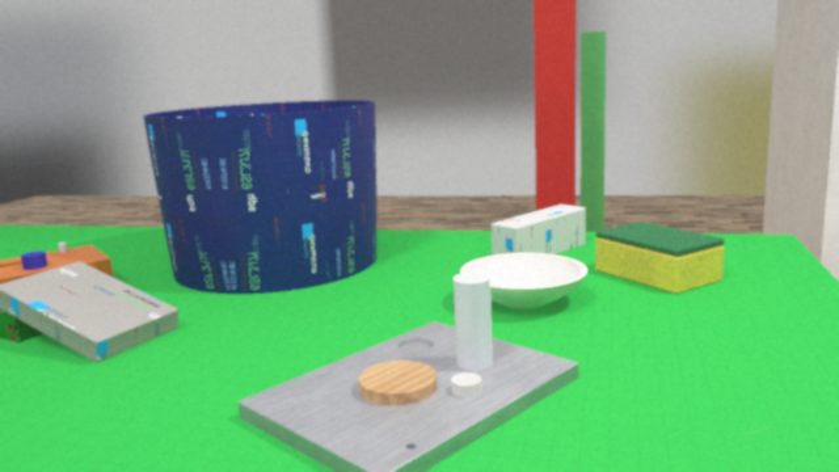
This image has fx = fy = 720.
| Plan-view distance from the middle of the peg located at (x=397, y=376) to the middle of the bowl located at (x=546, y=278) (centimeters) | 20.9 |
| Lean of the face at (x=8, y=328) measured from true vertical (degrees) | 0 |
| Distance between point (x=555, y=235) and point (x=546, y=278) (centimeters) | 12.5 |
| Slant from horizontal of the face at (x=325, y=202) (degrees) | 87 |
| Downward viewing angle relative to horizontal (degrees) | 13 |
